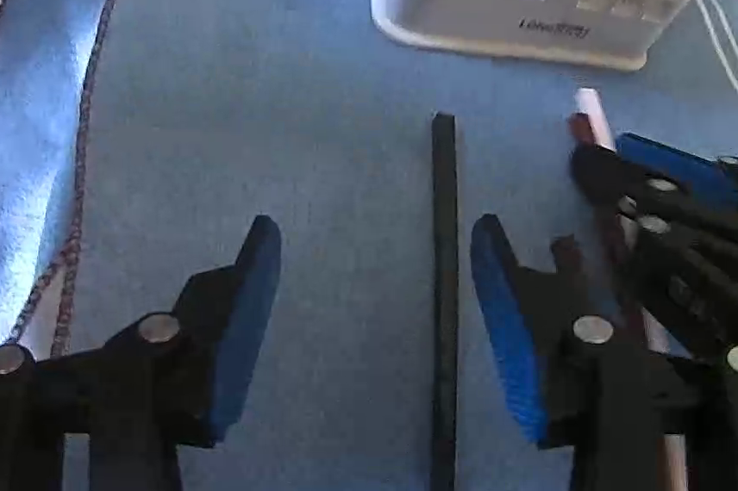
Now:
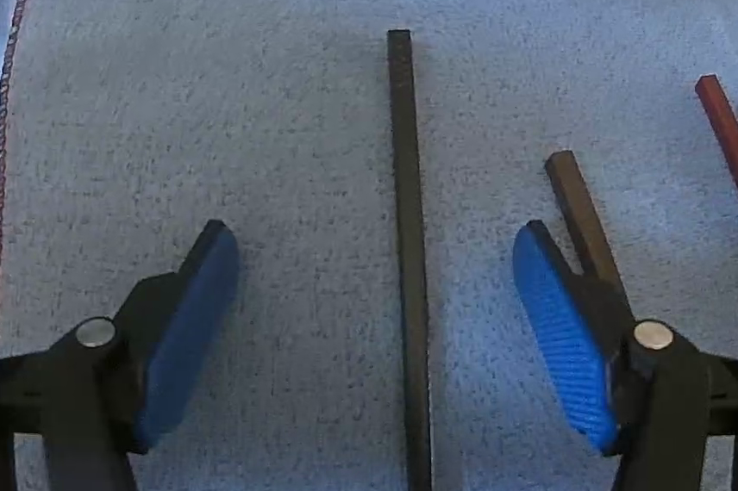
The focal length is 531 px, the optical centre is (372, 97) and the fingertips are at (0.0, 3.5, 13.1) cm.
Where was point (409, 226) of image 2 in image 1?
[445, 289]
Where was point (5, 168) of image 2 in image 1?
[84, 184]
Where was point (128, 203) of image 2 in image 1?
[203, 234]
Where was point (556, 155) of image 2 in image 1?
[562, 239]
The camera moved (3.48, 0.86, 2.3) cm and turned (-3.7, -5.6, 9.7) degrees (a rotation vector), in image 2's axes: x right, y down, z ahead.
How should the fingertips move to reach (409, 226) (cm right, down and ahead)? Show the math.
Same point in image 1: (445, 289)
Lens distortion: small
With the camera's turn undone = (445, 289) rotated by (3.7, 5.6, -9.7) degrees = (525, 235)
Parallax in x = 525 - 409 = 116 px
Pixels from centre = 525 - 372 = 153 px
Depth = (focal length · move right - pixels from centre · move ahead) / parallax = (531 · 3.48 - 153 · 2.3) / 116 = (1847.88 - 351.9) / 116 = 1495.98 / 116 = 12.9 cm
Right of the camera = (x - centre x) · depth / focal length = (409 - 372) · 12.9 / 531 = 0.9 cm
Down from the camera = (y - centre y) · depth / focal length = (226 - 97) · 12.9 / 531 = 3.1 cm
From the fingertips = (right, down, depth) - fingertips = (0.9, 3.1, 12.9) - (0.0, 3.5, 13.1) = (0.9, -0.4, -0.2) cm
Between the fingers? yes
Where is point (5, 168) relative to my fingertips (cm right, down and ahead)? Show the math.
Same point in image 1: (84, 184)
Lens distortion: too large to triangulate
Depth ≈ 11.6 cm
Right of the camera ≈ -9.8 cm
Down from the camera ≈ 1.9 cm
From the fingertips = (right, down, depth) - fingertips = (-9.8, 1.9, 11.6) - (0.0, 3.5, 13.1) = (-9.8, -1.6, -1.5) cm
Between the fingers? no
